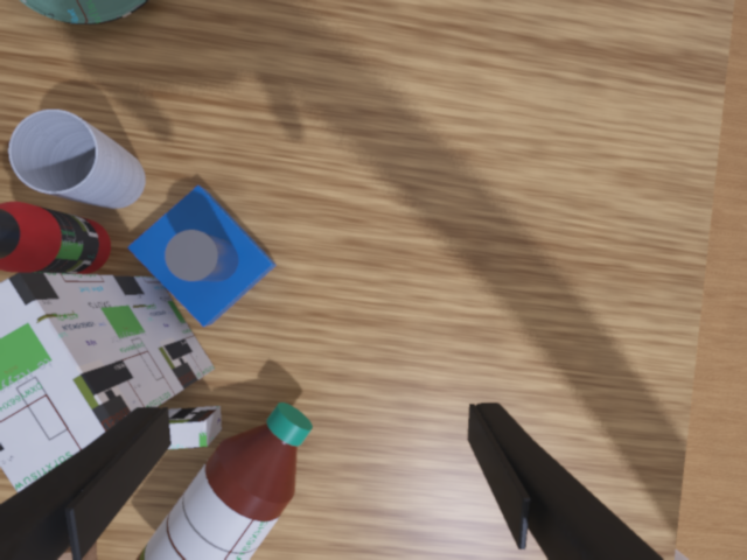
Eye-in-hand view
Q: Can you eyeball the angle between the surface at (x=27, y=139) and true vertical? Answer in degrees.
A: Approximately 1°
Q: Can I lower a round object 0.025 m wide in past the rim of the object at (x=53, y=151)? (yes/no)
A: Yes
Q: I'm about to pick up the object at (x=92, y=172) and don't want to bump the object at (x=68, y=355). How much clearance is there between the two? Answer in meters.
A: Approximately 0.056 m
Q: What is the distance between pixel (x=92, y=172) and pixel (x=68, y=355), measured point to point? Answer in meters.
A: Approximately 0.125 m
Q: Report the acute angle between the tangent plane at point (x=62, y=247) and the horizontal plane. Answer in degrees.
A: Approximately 90°
